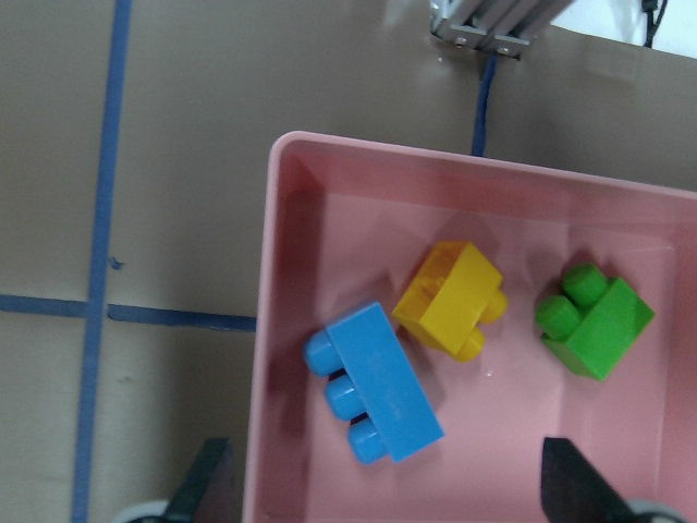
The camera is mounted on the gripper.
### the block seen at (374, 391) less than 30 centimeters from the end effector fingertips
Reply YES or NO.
YES.

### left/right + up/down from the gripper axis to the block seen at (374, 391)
Right by 0.1 centimeters, then down by 4.0 centimeters.

